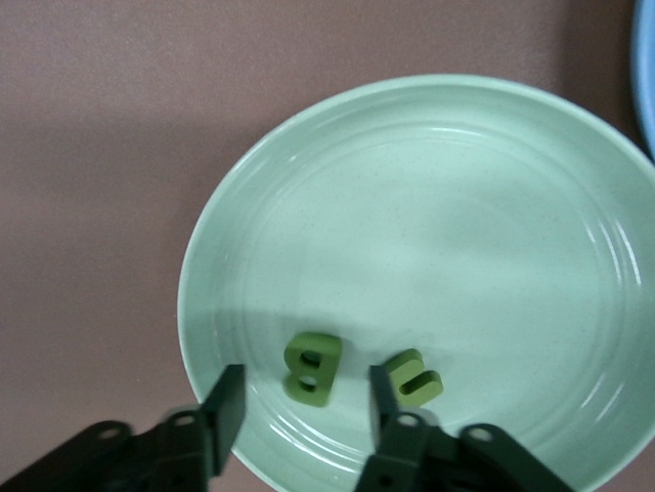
**How much do the fingers need to go left or right to get in line with the plate at <463, 219>? Answer in a sentence.**
I need to move sideways to line up with the plate at <463, 219>, and the move is 64 millimetres to the right.

**Does the robot need to move its hand up or down, as its camera sees things, to point at the plate at <463, 219>? Answer in a sentence.**
To face the plate at <463, 219> head-on, the arm should shift in its camera frame up.

